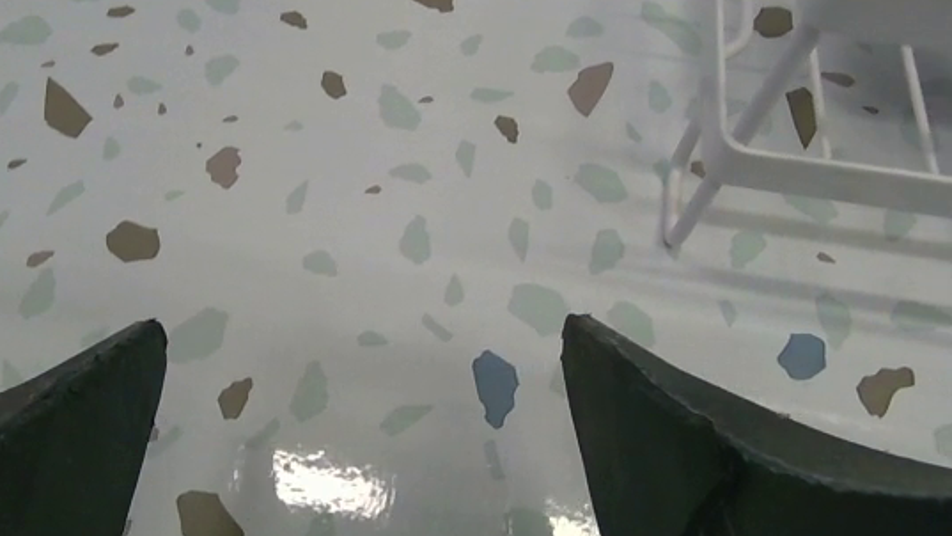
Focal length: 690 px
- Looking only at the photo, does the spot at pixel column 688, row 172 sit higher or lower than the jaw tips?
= higher
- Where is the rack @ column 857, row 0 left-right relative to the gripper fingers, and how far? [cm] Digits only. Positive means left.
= -9.0
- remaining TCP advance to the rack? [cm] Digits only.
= 3.1
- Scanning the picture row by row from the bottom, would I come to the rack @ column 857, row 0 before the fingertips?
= no
